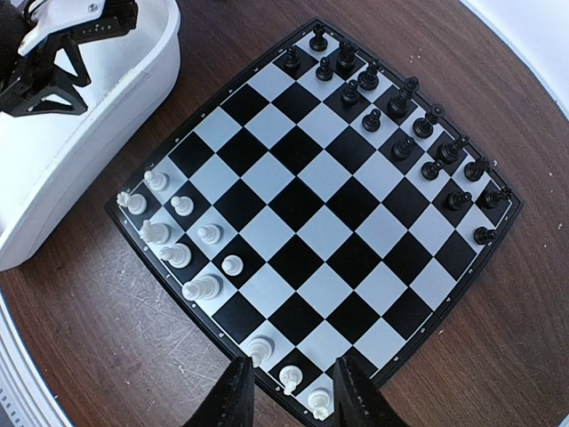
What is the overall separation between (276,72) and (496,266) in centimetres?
27.5

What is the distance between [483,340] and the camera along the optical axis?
8.91 inches

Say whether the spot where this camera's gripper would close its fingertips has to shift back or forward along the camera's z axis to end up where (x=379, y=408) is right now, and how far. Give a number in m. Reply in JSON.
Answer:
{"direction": "back", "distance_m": 0.031}

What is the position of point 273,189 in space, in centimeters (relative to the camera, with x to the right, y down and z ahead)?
(-1.2, -1.7, 23.8)

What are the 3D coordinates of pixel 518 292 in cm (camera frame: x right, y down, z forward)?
(22.7, 8.0, 23.2)

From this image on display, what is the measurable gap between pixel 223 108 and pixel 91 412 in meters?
0.34

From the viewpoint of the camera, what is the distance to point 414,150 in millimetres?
240

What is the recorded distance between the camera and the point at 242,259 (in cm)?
23.0

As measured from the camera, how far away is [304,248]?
23.0 cm

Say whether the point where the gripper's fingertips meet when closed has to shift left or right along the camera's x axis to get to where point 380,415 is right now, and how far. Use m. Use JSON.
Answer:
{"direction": "right", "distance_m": 0.020}

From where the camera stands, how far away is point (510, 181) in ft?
0.82

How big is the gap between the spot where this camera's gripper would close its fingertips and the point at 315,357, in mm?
139

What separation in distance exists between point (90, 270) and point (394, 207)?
0.29 m

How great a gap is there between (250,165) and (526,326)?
315mm

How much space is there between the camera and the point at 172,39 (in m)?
0.20

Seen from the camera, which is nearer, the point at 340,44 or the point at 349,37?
the point at 340,44

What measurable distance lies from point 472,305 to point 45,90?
40.8 centimetres

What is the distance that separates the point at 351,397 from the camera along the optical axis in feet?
0.24

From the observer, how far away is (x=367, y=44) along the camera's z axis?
277 mm

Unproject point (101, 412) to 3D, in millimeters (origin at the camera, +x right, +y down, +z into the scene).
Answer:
(-196, 210, 224)

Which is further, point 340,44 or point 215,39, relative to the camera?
point 215,39

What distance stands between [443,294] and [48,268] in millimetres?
388

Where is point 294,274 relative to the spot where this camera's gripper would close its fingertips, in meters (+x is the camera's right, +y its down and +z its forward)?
(0.003, -0.006, 0.135)

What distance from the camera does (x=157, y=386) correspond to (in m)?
0.23

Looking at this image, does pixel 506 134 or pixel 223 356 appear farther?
pixel 506 134
